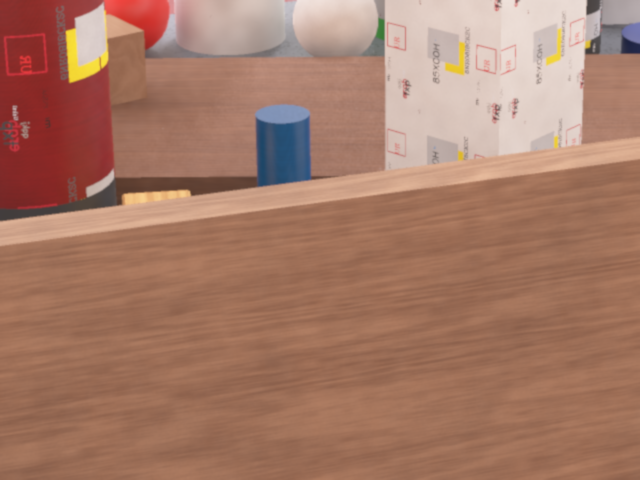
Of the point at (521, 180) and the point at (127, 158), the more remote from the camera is the point at (127, 158).
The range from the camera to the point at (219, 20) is 138 centimeters.
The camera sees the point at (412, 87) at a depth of 103 centimeters.
